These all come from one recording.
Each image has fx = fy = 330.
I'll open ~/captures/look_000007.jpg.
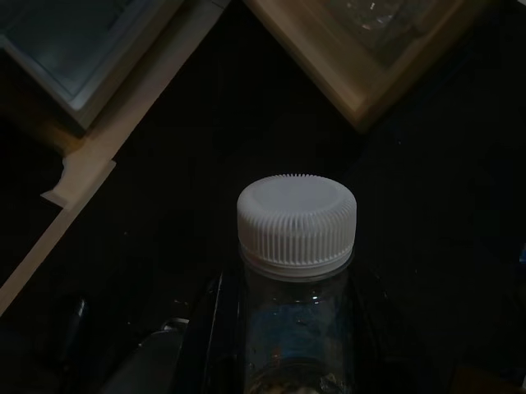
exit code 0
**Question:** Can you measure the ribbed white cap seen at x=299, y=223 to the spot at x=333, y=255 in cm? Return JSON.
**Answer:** {"answer_cm": 1.1}

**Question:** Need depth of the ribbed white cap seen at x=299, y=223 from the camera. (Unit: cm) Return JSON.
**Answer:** {"answer_cm": 6.8}

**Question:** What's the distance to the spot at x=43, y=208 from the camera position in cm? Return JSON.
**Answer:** {"answer_cm": 53.2}

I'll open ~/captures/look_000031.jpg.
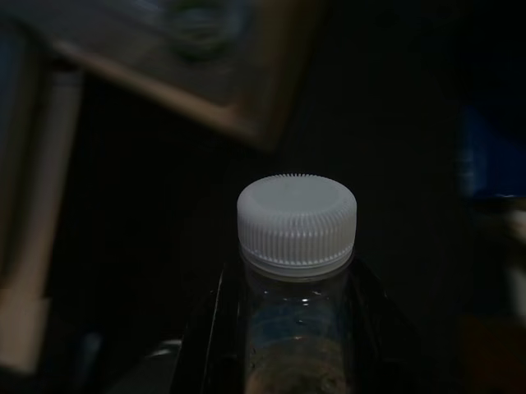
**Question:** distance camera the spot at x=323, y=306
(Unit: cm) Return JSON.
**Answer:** {"answer_cm": 7.5}

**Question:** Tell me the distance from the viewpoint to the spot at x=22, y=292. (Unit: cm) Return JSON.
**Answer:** {"answer_cm": 48.8}

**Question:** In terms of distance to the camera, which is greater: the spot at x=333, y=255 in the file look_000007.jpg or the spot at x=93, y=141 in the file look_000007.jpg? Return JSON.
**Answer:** {"answer": "spot at x=93, y=141 in the file look_000007.jpg"}

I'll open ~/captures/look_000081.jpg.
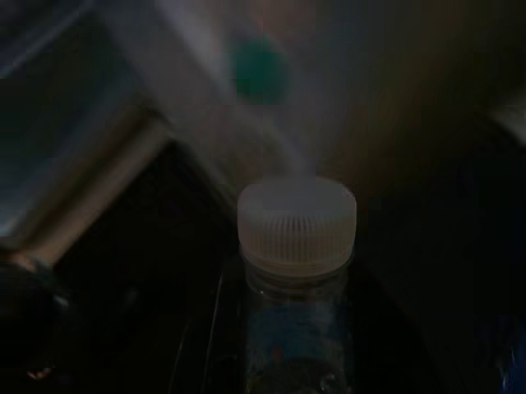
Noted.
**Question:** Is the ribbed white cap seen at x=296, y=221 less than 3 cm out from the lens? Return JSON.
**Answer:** {"answer": false}

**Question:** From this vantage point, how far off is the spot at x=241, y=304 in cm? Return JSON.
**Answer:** {"answer_cm": 7.3}

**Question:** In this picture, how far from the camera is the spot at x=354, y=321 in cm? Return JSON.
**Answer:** {"answer_cm": 7.6}

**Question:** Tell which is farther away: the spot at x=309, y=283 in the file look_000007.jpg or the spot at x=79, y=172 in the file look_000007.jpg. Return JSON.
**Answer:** {"answer": "spot at x=79, y=172 in the file look_000007.jpg"}

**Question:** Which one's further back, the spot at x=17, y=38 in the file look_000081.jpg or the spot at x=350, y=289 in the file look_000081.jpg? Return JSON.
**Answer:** {"answer": "spot at x=17, y=38 in the file look_000081.jpg"}

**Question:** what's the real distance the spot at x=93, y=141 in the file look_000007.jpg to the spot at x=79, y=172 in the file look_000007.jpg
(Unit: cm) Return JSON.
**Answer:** {"answer_cm": 5.6}

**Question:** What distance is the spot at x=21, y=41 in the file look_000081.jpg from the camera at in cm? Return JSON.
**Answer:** {"answer_cm": 30.2}

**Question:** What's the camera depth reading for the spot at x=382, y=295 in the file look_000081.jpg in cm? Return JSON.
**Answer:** {"answer_cm": 7.5}

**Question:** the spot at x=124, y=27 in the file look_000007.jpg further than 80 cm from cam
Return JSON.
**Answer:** {"answer": false}

